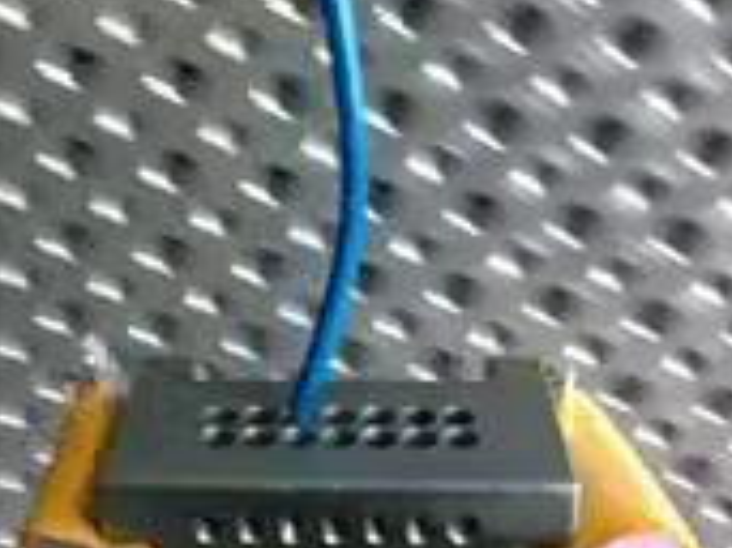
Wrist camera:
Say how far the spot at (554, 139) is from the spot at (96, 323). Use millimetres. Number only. 104
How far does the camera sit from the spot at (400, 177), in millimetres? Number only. 248
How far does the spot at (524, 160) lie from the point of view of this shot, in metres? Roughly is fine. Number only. 0.25
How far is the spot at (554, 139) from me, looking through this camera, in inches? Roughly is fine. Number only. 10
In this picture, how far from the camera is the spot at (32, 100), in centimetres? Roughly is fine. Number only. 24
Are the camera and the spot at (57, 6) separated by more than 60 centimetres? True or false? False.
